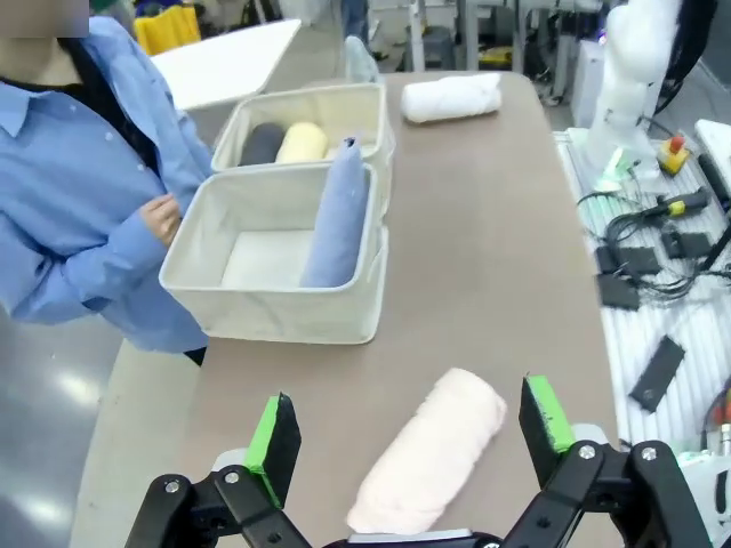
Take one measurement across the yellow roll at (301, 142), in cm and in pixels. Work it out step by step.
Physical size ≈ 8.4 cm
Edge pixels: (283, 142), (327, 142)
Size in the image = 327 − 283 = 44 px
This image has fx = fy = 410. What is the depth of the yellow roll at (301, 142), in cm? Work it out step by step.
Distance from the camera = focal length × physical size ÷ size in the image = 410 × 8.4 ÷ 44 = 78.3 cm
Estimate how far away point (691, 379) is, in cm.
58.4
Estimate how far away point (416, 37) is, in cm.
200.3
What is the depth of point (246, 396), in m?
0.551
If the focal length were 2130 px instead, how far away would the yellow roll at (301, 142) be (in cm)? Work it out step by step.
Distance from the camera = focal length × physical size ÷ size in the image = 2130 × 8.4 ÷ 44 = 406.6 cm
